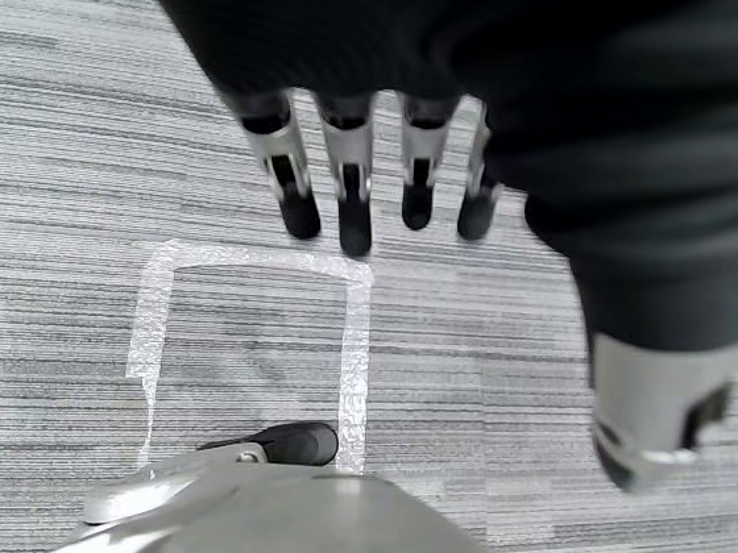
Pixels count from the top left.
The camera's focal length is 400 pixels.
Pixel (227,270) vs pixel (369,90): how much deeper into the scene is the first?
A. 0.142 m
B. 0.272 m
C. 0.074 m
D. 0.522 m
D
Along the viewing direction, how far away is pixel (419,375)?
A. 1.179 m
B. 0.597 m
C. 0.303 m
B
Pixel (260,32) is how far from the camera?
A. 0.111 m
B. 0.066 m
B
